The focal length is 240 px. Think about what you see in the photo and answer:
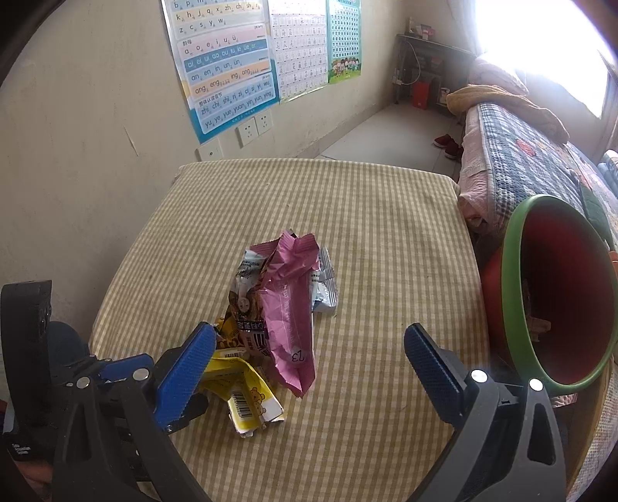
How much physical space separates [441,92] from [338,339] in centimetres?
243.2

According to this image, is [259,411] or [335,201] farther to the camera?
[335,201]

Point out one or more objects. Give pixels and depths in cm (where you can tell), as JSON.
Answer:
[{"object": "pink packet", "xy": [290, 305], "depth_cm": 19.7}, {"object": "patterned quilt", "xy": [522, 155]}, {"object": "shelf", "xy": [425, 77], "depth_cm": 153.7}]

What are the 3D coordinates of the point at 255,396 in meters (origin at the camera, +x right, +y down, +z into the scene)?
(-0.044, 0.111, 0.168)

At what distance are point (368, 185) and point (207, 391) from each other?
36.7cm

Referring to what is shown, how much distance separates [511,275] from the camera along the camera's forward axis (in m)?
0.163

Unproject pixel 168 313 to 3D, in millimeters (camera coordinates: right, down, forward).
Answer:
(-179, 68, 258)

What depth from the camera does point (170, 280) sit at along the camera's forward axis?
286 millimetres

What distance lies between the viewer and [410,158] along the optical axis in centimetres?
120.2

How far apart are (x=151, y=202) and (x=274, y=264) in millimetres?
623

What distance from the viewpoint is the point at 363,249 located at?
295mm

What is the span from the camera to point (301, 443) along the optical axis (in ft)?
0.572

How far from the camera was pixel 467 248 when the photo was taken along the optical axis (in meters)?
0.284

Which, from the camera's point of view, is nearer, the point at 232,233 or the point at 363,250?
the point at 363,250

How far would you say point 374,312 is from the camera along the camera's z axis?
24.7 centimetres

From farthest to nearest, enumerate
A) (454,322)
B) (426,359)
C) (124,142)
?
(124,142)
(454,322)
(426,359)

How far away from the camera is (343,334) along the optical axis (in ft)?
0.776

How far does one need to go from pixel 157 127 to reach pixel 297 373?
2.233 feet
